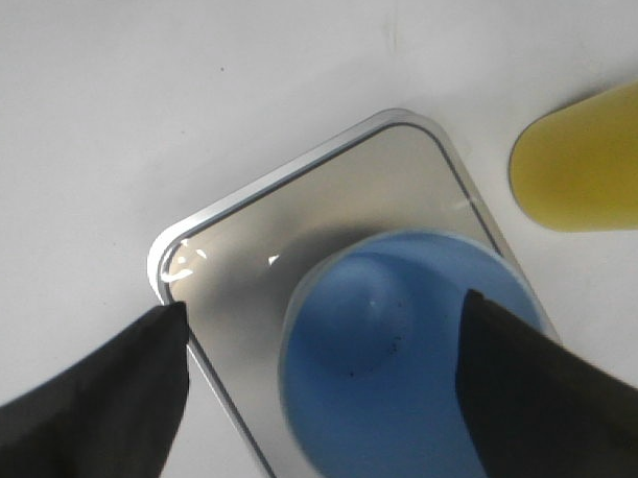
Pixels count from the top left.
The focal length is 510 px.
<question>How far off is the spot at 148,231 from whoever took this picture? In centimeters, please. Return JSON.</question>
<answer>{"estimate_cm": 23.8}</answer>
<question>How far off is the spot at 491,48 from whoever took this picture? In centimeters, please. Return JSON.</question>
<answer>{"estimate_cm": 26.0}</answer>
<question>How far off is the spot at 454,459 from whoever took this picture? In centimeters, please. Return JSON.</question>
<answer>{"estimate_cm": 14.9}</answer>
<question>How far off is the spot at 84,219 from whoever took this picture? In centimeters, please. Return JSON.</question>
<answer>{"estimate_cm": 23.4}</answer>
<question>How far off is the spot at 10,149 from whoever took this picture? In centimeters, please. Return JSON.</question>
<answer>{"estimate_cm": 22.9}</answer>
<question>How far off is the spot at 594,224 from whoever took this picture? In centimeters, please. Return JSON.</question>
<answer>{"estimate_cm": 22.6}</answer>
